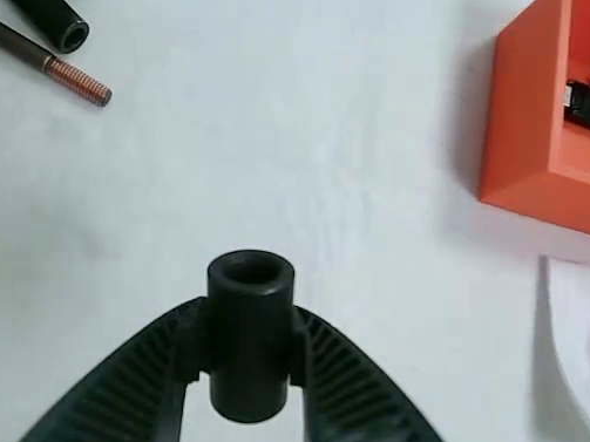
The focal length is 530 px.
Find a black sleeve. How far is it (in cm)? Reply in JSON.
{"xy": [251, 334], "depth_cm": 12.2}
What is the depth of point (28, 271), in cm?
22.0
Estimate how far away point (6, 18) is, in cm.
23.9
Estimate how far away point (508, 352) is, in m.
0.256
